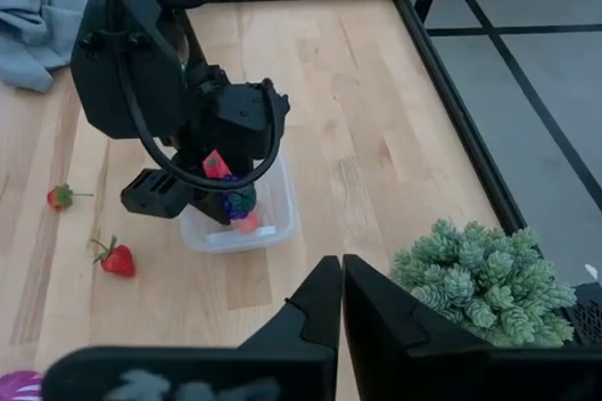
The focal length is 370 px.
hand move to the pink ball located at (11, 393):
Left 25.3cm, down 19.7cm, forward 13.4cm
the small strawberry located at (117, 263) distance along gripper axis:
24.3cm
hand lateral shift for the small strawberry located at (117, 263):
Left 20.5cm
